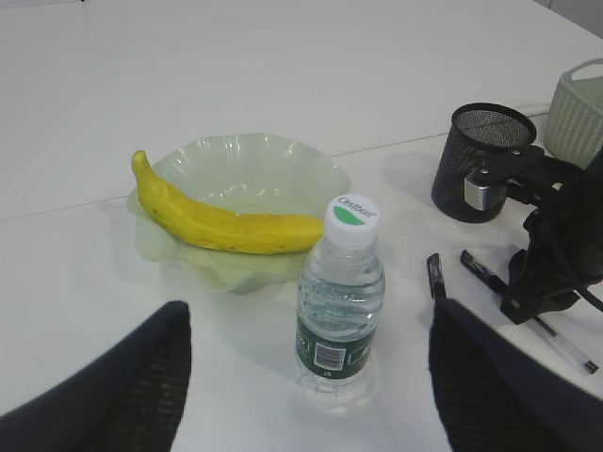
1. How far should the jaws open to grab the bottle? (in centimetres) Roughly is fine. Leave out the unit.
6
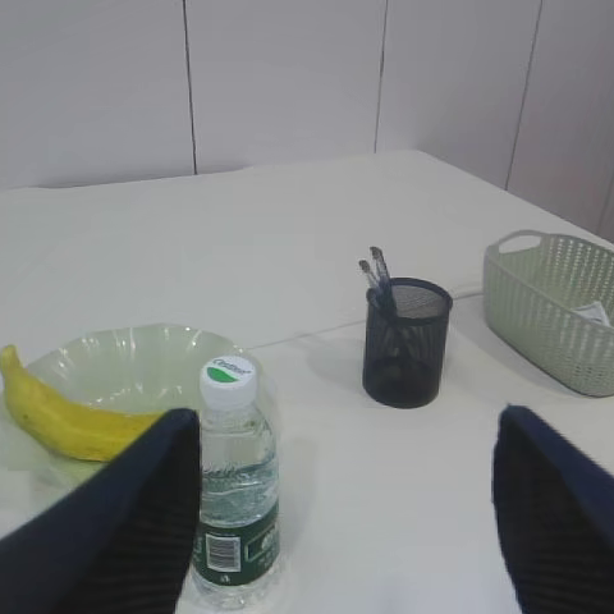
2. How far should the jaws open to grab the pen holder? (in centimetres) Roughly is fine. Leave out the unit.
8
